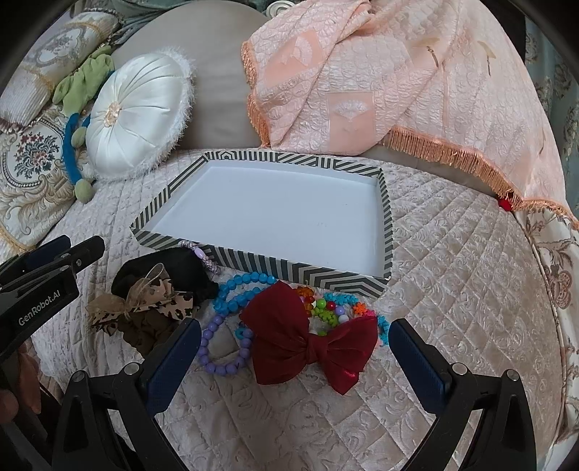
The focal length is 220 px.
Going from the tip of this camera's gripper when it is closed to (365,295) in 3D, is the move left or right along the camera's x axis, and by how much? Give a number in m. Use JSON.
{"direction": "right", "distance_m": 0.068}

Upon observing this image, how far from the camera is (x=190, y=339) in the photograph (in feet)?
0.302

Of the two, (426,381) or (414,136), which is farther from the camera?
(414,136)

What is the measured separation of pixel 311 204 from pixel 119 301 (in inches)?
9.82

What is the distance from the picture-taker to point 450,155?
1.059 ft

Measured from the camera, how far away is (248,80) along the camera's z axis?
1.189 ft

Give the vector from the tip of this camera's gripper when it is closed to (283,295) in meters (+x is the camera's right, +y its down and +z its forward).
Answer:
(-0.007, -0.007, 0.038)

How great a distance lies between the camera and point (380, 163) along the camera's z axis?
15.38 inches

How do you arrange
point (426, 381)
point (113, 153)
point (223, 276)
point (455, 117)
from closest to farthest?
point (426, 381) < point (223, 276) < point (455, 117) < point (113, 153)

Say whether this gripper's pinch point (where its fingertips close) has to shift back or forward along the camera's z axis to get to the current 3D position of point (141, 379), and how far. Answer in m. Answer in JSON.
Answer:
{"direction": "back", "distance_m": 0.073}

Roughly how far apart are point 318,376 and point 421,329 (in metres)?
0.105

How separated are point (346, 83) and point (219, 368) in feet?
1.494

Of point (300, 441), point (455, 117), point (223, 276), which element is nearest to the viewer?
point (300, 441)

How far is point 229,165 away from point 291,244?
0.715 feet

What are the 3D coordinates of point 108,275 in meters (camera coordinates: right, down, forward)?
(-0.251, 0.027, 0.230)

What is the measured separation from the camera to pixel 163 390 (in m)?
0.062

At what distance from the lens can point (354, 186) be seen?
31.6cm

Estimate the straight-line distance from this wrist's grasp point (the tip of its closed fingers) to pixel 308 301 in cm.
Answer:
5.2

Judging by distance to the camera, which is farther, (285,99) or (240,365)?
(285,99)

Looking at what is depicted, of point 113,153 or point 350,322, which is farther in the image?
point 113,153

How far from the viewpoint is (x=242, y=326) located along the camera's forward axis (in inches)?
7.10

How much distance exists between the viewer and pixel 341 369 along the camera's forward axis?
0.480 feet

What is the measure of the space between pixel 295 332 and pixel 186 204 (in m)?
0.245

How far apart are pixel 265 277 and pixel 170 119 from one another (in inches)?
15.65

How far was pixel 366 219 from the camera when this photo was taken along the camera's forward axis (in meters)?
0.269

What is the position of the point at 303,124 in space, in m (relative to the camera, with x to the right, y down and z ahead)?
(0.023, -0.263, 0.392)

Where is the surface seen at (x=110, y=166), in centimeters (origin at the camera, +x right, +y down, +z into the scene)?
(-41.3, -20.6, 35.3)
